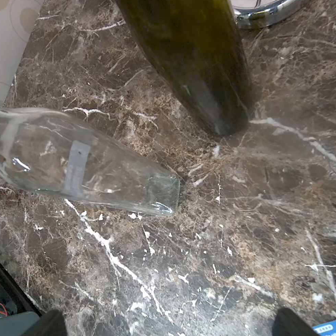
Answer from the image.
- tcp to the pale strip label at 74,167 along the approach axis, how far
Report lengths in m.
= 0.092
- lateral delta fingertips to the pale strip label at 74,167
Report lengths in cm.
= left by 7.0
